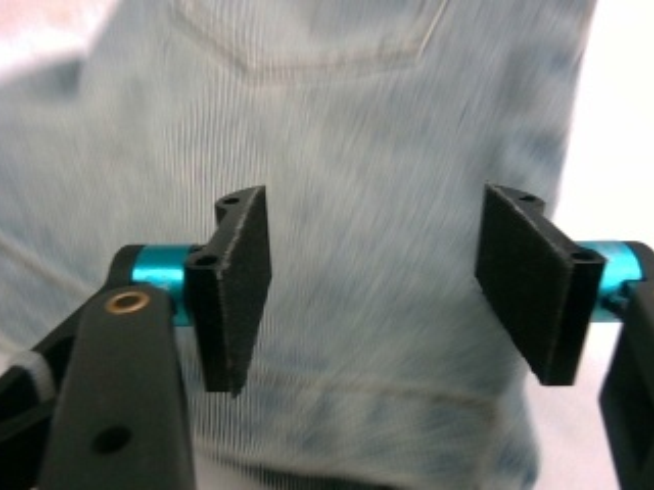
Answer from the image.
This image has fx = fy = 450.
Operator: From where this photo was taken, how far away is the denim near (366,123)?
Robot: 0.147 m
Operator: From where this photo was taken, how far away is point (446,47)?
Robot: 0.151 m
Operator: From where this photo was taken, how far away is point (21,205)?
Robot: 0.145 m
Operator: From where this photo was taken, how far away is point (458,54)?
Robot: 0.150 m
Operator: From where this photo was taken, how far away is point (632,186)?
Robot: 0.163 m
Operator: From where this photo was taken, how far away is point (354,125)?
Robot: 0.147 m
